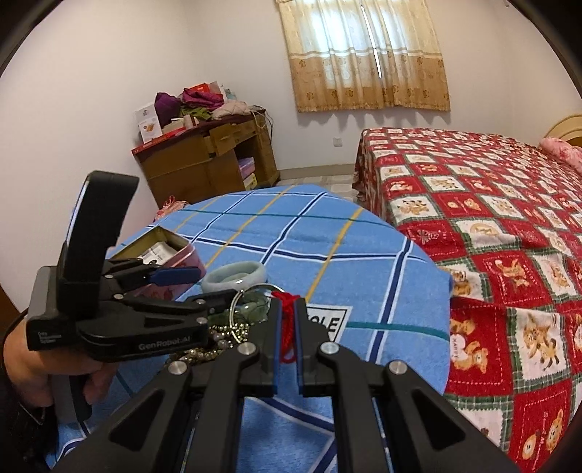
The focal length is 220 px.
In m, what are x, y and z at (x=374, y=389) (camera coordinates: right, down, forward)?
(0.031, 0.049, 0.061)

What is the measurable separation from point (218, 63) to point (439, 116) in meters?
2.280

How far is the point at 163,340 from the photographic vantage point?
0.350 feet

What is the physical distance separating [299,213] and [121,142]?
1454 mm

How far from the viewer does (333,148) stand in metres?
2.051

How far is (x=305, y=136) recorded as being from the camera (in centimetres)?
204.1

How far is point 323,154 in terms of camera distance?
212.0 cm

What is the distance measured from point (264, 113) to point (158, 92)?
109.8 centimetres

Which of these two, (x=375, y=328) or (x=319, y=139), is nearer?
(x=375, y=328)

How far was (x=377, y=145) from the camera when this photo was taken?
718 millimetres

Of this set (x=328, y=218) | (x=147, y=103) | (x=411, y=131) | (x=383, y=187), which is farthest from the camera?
(x=147, y=103)

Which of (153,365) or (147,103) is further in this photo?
(147,103)

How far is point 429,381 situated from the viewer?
0.097 metres

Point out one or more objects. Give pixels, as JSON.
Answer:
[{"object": "red cord", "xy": [287, 320]}]

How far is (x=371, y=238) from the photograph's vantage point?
0.788ft

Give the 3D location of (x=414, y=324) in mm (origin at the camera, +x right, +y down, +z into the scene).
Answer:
(92, 54, 131)

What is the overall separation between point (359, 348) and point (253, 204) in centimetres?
32.7

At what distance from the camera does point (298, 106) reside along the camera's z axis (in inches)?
70.73
